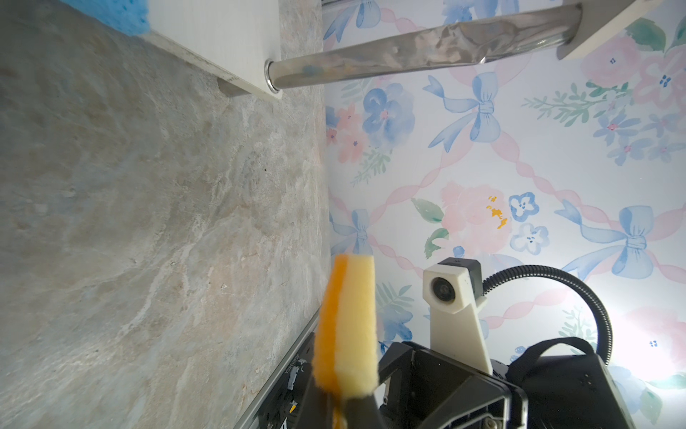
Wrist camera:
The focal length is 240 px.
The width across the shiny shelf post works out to 34 millimetres.
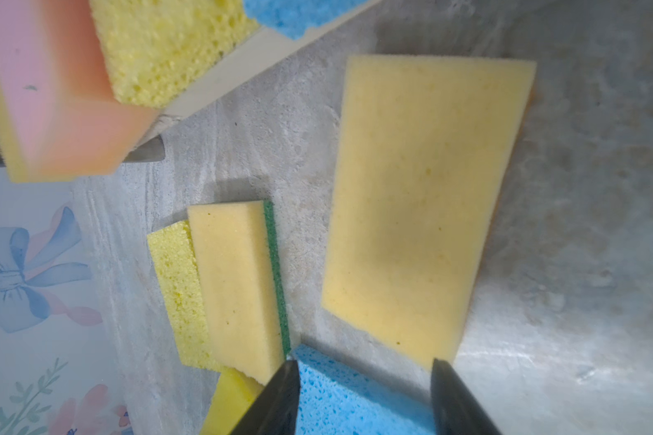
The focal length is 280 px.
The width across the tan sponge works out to 69 millimetres.
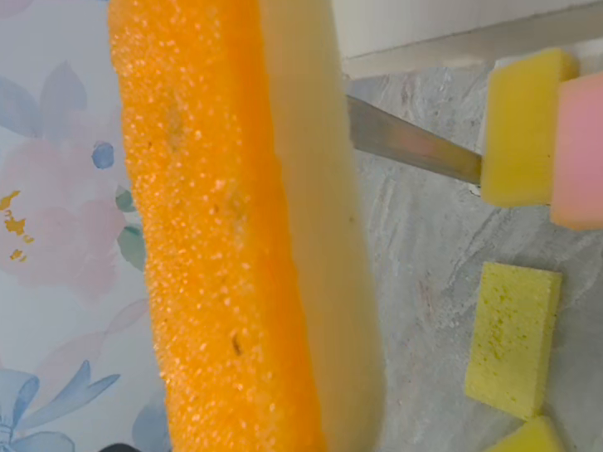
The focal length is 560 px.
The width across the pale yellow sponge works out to 73 millimetres.
